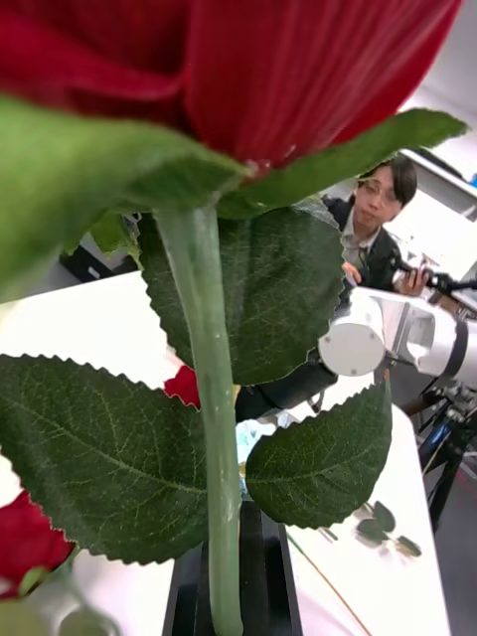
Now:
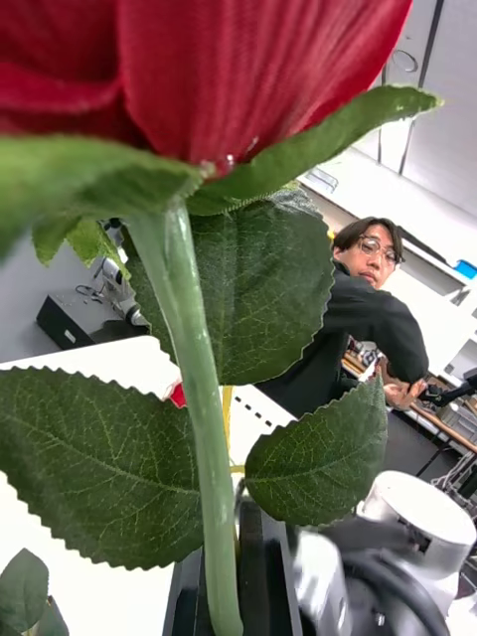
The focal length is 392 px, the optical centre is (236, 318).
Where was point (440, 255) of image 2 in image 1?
[457, 170]
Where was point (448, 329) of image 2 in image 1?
[462, 245]
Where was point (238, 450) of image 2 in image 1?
hidden
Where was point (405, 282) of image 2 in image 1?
[420, 200]
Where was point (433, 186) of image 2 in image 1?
[452, 93]
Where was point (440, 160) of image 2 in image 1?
[461, 61]
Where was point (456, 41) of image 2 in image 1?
out of view
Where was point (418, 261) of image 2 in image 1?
[433, 178]
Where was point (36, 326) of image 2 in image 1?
[60, 265]
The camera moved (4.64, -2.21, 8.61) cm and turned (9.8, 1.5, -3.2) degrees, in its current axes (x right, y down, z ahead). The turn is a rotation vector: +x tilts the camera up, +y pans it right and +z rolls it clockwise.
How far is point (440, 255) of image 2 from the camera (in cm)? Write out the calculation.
In image 1: (457, 170)
Lens distortion: small
Without the rotation = (457, 170) rotated by (-9.8, -1.5, 3.2) degrees = (440, 255)
Disparity in x = 440 - 440 = 0 px, too small to triangulate
Depth by eye ≈ 532.2 cm
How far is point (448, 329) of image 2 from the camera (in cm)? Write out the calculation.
In image 1: (462, 245)
Lens distortion: small
Without the rotation = (462, 245) rotated by (-9.8, -1.5, 3.2) degrees = (447, 325)
Disparity in y = 325 - 329 = -4 px, too small to triangulate
Depth by eye ≈ 244.3 cm
